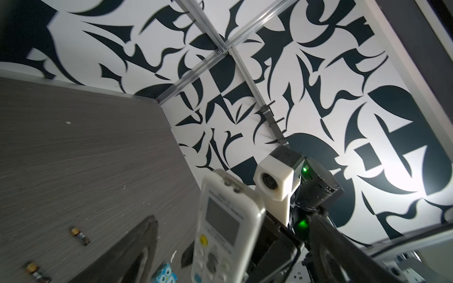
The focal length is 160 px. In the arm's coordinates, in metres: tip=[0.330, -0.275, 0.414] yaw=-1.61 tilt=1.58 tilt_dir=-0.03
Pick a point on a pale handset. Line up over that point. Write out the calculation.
Pale handset: pixel (232, 211)
Going straight down, the gripper lands at: (230, 226)
Gap right in the image ≈ 0.001 m
Gap up in the image ≈ 0.010 m
Image right, in the arm's axes = (cos(yaw), sin(yaw)) = (cos(-1.61), sin(-1.61)) = (-0.039, -0.999)
Image up, in the arm's axes = (-sin(yaw), cos(yaw)) = (0.999, -0.039)
Move = gap right × image right + gap up × image up = 0.001 × (-0.039, -0.999) + 0.010 × (0.999, -0.039) = (0.010, -0.001) m
New position = tip + move = (0.330, -0.275) + (0.010, -0.001) = (0.340, -0.276) m
Distance to move = √(0.010² + (-0.001)²) = 0.010 m
Lined up already (within 0.02 m)? 0.010 < 0.02, so yes
